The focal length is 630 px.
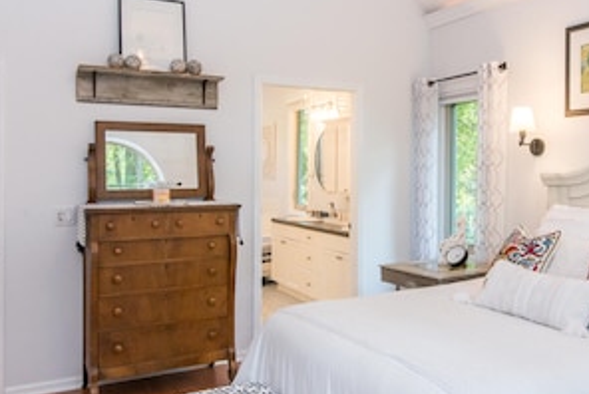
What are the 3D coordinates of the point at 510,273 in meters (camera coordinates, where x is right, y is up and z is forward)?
(0.97, -0.34, 2.73)

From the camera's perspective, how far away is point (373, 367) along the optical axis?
1.97 m

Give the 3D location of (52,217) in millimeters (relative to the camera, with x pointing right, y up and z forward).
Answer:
(-1493, -146, 4207)

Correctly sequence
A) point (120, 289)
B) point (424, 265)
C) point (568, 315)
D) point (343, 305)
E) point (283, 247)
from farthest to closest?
point (283, 247) → point (424, 265) → point (120, 289) → point (343, 305) → point (568, 315)

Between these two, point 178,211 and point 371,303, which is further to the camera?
point 178,211

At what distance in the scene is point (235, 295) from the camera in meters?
4.48

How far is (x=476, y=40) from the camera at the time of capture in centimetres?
481

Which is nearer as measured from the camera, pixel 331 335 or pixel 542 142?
pixel 331 335

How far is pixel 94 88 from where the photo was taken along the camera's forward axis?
14.0 feet

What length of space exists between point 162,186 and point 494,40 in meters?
2.59

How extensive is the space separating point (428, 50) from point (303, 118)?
270cm

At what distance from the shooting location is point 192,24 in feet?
15.1

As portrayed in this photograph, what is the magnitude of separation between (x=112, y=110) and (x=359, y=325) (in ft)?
8.50

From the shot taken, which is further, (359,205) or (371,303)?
(359,205)

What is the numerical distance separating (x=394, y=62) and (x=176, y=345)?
2867 mm

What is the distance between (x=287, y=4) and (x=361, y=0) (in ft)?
2.14

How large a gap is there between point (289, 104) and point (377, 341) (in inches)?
241

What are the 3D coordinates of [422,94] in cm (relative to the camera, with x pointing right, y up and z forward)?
(108, 84, 523)

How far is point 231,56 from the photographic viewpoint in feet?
15.4

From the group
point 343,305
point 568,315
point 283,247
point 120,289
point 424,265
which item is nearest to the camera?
point 568,315

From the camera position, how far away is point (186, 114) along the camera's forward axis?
456 cm

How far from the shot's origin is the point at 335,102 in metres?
6.85

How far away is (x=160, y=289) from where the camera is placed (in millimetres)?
3992
